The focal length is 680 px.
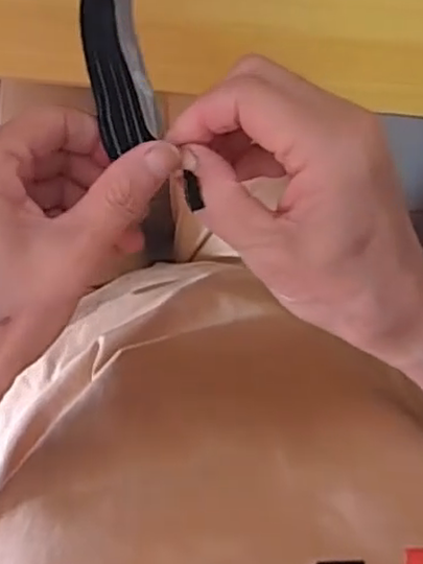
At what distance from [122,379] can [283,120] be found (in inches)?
6.32

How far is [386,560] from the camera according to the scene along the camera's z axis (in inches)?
9.48

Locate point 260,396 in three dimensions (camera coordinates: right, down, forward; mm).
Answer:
(21, 49, 320)

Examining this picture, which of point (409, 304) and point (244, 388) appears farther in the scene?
point (244, 388)

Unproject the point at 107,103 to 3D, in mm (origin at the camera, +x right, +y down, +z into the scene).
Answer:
(-41, -70, 259)

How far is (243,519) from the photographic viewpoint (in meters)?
0.258

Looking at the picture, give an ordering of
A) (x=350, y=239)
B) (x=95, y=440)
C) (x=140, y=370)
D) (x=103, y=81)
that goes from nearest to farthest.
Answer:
(x=350, y=239) → (x=103, y=81) → (x=95, y=440) → (x=140, y=370)

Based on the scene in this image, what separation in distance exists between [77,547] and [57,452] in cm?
5.8

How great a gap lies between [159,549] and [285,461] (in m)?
0.062

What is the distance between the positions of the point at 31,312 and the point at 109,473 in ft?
0.276

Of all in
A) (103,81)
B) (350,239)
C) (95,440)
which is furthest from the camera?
(95,440)

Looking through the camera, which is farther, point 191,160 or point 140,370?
point 140,370

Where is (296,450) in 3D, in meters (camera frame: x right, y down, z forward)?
(0.033, 0.064, 0.289)

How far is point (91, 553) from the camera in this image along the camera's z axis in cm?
24.9

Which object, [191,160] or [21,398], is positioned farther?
[21,398]

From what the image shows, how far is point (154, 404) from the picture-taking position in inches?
12.34

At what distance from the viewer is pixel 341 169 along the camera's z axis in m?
0.219

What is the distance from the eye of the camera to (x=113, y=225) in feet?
0.766

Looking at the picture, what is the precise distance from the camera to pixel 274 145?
227mm

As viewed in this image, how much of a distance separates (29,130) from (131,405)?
134 mm

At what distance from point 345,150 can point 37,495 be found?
0.581 feet

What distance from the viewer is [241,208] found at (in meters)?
0.237

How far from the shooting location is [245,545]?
0.248 m
